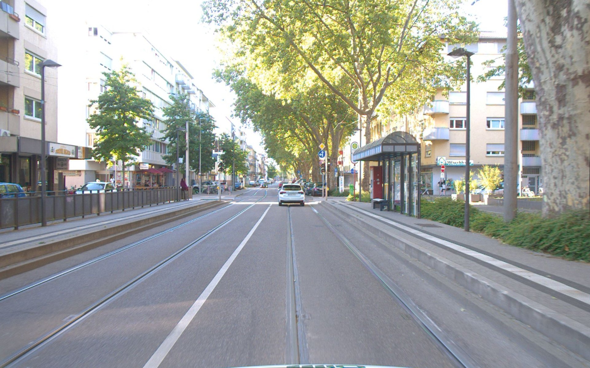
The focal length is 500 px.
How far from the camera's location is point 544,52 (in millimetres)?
8787

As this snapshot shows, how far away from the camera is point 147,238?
13.7 meters

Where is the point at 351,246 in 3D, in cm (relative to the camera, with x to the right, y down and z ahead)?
(127, 154, 1228)

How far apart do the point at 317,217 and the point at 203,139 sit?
4765cm

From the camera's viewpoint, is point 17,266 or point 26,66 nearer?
point 17,266

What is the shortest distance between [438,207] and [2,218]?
13.6 metres

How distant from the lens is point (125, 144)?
116ft

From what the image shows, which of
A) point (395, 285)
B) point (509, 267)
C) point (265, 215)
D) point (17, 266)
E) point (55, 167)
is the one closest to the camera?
point (509, 267)

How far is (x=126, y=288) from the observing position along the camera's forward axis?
7291 millimetres

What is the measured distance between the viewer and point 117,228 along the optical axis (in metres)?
13.6

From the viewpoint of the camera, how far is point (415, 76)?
39.0 metres

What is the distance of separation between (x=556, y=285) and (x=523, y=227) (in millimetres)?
3988

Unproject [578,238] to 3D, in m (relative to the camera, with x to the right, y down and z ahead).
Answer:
(4.56, 0.89, 8.13)

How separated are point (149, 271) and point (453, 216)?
1097 centimetres

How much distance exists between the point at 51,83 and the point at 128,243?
84.2 feet

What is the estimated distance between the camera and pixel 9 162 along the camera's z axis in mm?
32622

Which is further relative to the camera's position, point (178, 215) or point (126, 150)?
point (126, 150)

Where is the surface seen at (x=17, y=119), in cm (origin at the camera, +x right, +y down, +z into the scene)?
(-1645, -344, 2886)

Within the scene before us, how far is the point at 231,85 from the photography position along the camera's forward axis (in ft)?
174

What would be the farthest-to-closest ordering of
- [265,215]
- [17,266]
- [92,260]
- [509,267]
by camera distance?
[265,215] > [92,260] > [17,266] > [509,267]

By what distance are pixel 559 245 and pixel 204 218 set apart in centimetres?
1514

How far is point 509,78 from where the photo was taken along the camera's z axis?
1156 centimetres

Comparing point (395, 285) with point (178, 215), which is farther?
point (178, 215)
